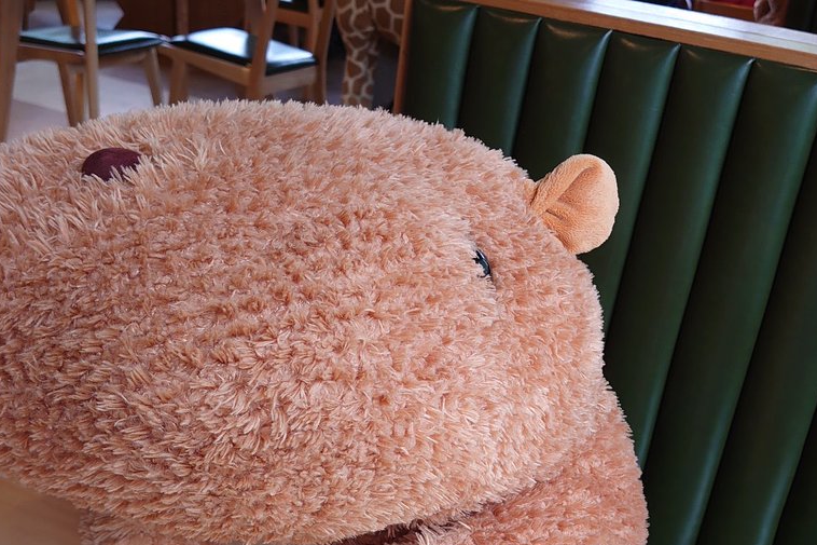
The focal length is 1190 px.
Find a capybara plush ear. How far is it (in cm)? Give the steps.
Location: (578, 201)
Edge pixels: (578, 154), (579, 251)
Apparent size = sqrt((579 - 578)^2 + (251 - 154)^2) = 97 px
True size ≈ 8.0 cm
Distance = focal length * true size / apparent size = 1190 * 8.0 / 97 = 98.1 cm
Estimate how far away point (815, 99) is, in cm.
129.1
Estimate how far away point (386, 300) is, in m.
0.84
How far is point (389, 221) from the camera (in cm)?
87.1
